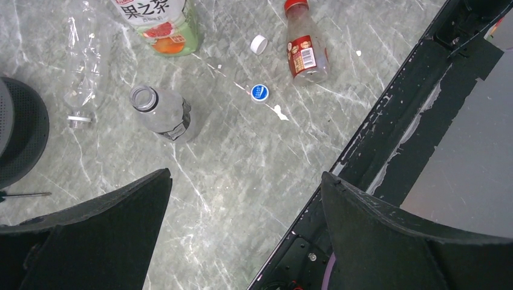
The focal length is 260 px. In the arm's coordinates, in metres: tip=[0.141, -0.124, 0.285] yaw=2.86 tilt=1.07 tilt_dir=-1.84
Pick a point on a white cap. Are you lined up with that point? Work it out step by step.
White cap: pixel (259, 43)
Where the gripper would land if it went straight down: (254, 189)
Error right in the picture ≈ 0.005 m
Error up in the picture ≈ 0.235 m
Picture right, in the arm's axes = (cos(yaw), sin(yaw)) = (cos(2.86), sin(2.86)) = (-0.961, 0.278)
Picture up, in the arm's axes = (-sin(yaw), cos(yaw)) = (-0.278, -0.961)
Move = error right × picture right + error up × picture up = 0.005 × (-0.961, 0.278) + 0.235 × (-0.278, -0.961) = (-0.070, -0.224) m
New position = tip + move = (0.141, -0.124) + (-0.070, -0.224) = (0.071, -0.348) m
Length of the move = √((-0.070)² + (-0.224)²) = 0.235 m
Lined up (within 0.02 m)? 0.235 ≥ 0.02, so no
